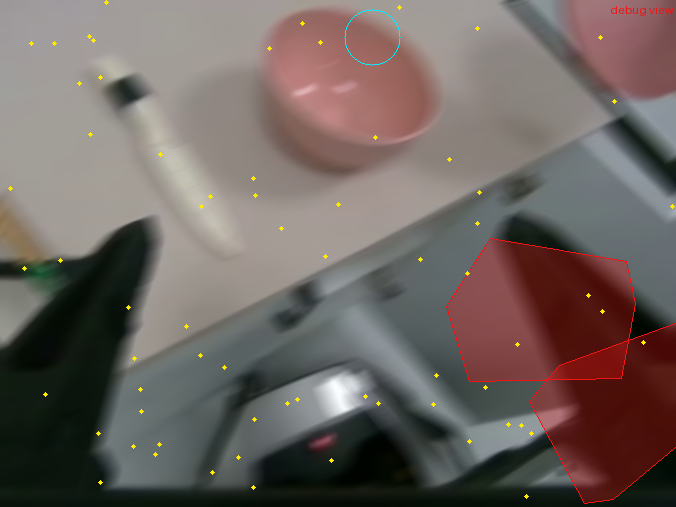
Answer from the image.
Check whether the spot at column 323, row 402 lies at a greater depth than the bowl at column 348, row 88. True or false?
true
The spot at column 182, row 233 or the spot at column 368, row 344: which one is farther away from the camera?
spot at column 368, row 344
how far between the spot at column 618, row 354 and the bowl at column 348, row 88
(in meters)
0.394
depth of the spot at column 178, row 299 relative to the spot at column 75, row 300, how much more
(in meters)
0.217
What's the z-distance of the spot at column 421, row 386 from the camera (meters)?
1.211
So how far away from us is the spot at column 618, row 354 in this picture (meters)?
0.088
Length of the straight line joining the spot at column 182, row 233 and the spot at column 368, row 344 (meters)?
0.909
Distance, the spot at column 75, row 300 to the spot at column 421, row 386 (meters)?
1.197
